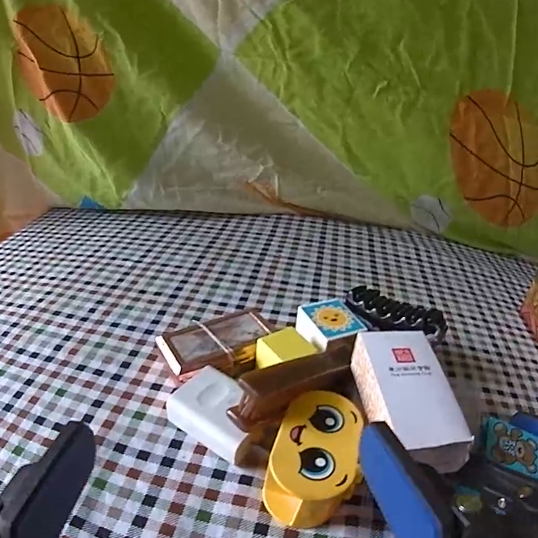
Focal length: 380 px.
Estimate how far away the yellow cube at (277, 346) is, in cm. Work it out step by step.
Physical span ≈ 3.0 cm
Edges: (256, 352), (305, 339)
Span in the image = √((305 − 256)² + (352 − 339)²) = 51 px
Depth = focal length × physical span / span in the image = 380 × 3.0 / 51 = 22.4 cm
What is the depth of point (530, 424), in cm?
15.2
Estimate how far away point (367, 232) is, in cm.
41.6
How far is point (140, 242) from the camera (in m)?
0.39
